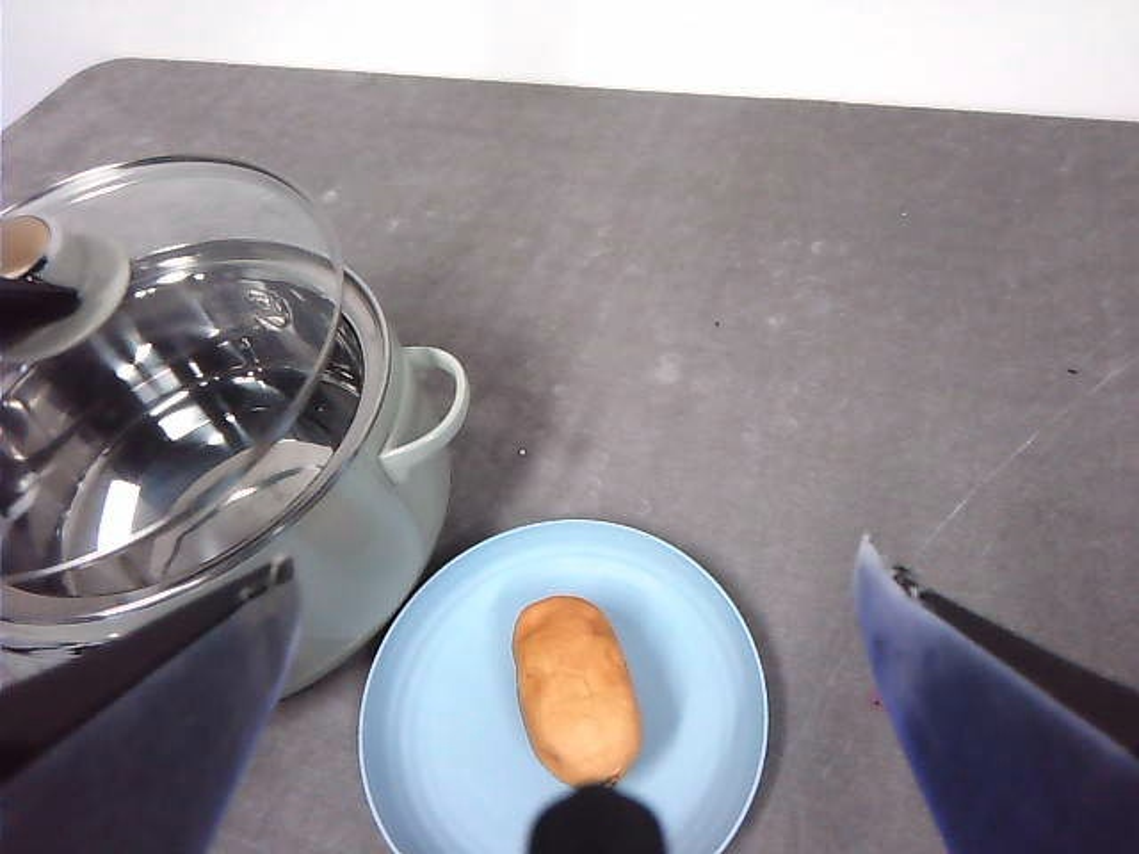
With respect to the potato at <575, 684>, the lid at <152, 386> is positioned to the left in the frame.
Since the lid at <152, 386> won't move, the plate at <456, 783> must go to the left in the image to meet it.
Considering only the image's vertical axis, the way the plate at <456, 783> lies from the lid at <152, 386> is down.
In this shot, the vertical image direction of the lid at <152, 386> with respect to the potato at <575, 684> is up.
